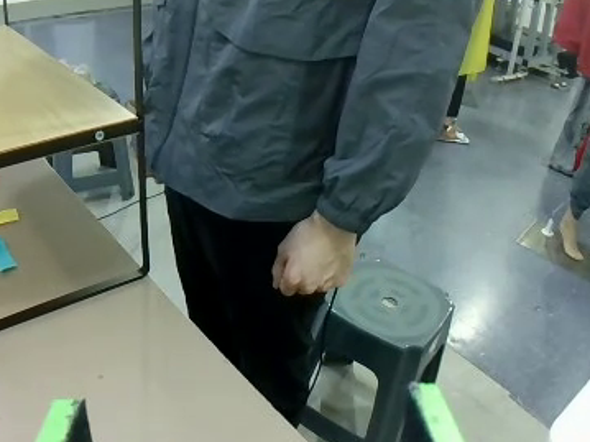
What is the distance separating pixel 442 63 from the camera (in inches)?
20.44

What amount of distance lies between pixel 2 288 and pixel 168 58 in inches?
14.02

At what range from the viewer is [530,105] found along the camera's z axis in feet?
13.177

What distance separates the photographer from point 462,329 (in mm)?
1894

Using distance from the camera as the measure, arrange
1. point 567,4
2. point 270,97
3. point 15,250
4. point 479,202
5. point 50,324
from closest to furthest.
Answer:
point 50,324
point 15,250
point 270,97
point 567,4
point 479,202

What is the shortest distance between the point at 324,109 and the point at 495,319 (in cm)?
155.1

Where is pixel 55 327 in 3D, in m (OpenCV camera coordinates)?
(-0.206, 0.092, 0.475)

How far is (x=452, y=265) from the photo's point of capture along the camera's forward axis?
7.209 ft

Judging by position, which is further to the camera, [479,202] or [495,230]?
[479,202]

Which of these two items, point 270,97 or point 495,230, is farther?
point 495,230

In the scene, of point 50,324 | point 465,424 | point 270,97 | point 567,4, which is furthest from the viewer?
point 567,4

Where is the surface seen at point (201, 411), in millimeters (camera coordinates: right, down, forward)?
(-68, 143, 424)

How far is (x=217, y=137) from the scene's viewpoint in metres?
0.663

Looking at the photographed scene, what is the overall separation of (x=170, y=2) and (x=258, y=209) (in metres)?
0.279

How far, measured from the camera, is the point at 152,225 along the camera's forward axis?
219.3 cm

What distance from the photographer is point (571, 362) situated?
1.805 metres

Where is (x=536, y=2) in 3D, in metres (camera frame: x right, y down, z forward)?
(2.063, -1.817, 4.473)

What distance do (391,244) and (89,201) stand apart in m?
1.206

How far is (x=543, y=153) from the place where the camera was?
3.284m

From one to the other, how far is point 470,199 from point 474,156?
1.658 ft

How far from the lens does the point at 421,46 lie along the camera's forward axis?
510 mm

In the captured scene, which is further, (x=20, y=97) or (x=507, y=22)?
(x=507, y=22)

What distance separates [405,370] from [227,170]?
0.709m
